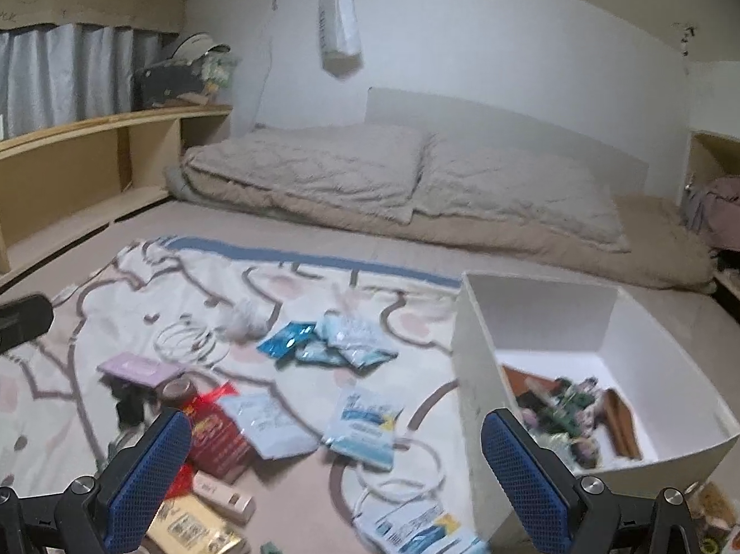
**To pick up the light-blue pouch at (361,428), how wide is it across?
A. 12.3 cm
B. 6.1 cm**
B.

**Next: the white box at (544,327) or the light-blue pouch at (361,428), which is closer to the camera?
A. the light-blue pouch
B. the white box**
A.

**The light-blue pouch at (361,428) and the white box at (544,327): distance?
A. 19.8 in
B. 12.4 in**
B.

